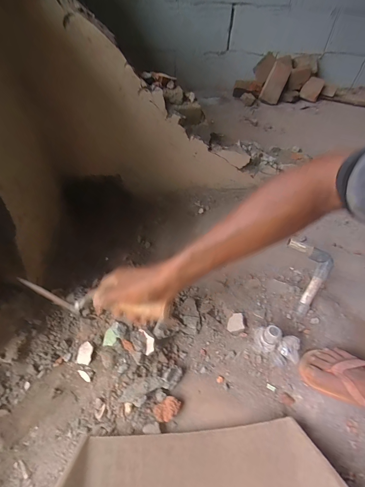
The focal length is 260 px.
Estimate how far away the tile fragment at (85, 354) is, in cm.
50.2
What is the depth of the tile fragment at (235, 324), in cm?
57.0
